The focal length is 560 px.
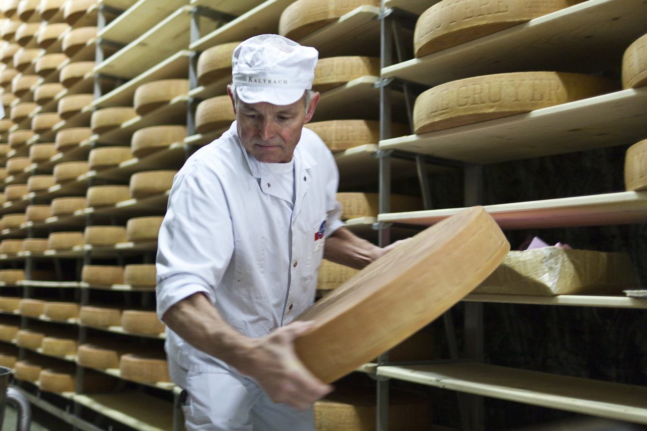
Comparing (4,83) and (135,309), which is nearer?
(135,309)

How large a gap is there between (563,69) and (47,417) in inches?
189

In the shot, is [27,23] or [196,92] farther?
[27,23]

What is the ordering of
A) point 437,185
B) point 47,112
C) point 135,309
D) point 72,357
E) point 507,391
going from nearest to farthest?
1. point 507,391
2. point 437,185
3. point 135,309
4. point 72,357
5. point 47,112

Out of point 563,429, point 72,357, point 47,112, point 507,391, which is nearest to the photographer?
point 563,429

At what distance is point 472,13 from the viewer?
5.61 feet

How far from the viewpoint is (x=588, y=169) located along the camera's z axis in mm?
2115

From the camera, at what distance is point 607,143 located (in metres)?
1.95

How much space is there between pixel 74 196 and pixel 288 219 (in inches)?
170

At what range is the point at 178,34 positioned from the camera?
145 inches

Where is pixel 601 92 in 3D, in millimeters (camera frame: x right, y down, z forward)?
(825, -365, 1660)

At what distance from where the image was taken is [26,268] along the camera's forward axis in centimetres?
519

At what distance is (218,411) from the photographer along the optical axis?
4.19 ft

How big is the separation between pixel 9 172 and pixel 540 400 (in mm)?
5692

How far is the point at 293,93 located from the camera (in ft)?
4.12

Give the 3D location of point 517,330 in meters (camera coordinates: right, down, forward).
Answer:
(0.79, 0.47, 2.29)

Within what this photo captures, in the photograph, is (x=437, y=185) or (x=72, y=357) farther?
(x=72, y=357)

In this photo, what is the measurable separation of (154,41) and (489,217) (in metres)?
3.25

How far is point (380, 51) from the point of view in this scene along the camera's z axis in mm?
2531

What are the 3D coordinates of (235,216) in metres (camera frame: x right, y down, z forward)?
(-0.21, 0.00, 1.32)

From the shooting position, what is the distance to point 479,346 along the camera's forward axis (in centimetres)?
227

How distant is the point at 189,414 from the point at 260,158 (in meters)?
0.63

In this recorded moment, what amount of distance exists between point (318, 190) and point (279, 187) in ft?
0.58
